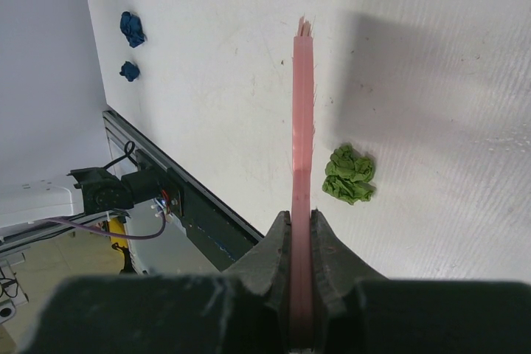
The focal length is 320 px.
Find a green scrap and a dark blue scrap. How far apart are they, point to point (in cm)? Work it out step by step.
Green scrap: at (349, 169), depth ≈ 28.4 cm
Dark blue scrap: at (129, 21), depth ≈ 51.4 cm
Difference across the image ≈ 40.2 cm
Depth difference = 51.4 - 28.4 = 23.0 cm
Total distance = √(difference across the image² + depth difference²) = √(40.2² + 23.0²) = 46.3 cm
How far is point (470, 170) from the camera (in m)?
0.225
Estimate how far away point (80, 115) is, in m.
0.776
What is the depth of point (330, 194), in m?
0.308
